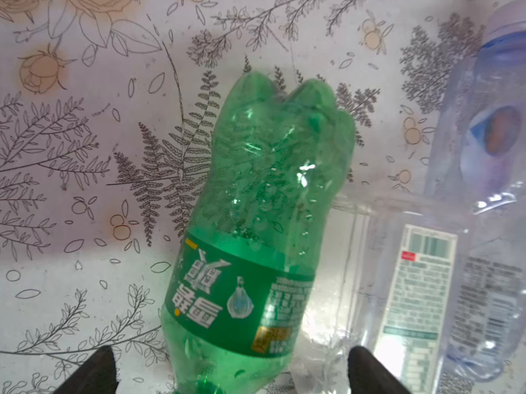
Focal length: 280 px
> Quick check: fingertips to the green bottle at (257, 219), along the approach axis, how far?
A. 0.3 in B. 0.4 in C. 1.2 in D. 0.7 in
C
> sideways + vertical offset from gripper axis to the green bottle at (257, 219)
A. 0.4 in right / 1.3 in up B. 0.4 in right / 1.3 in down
A
